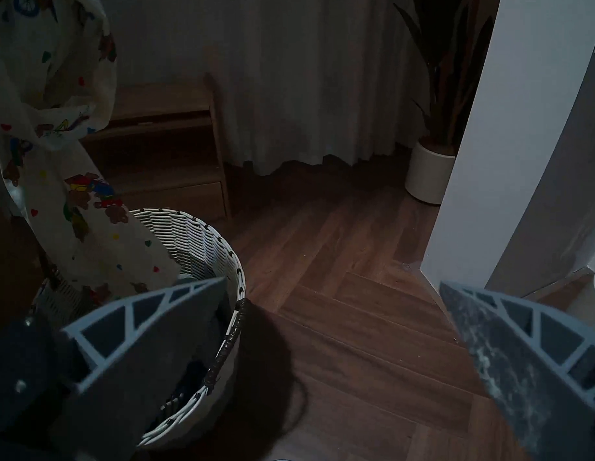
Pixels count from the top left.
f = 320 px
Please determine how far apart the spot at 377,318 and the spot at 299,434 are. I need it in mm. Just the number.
325
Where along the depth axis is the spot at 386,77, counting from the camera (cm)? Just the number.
119.2
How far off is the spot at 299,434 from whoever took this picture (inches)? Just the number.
24.0
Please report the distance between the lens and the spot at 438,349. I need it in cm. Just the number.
73.2
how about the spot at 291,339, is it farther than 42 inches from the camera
no
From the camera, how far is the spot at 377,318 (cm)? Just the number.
80.3
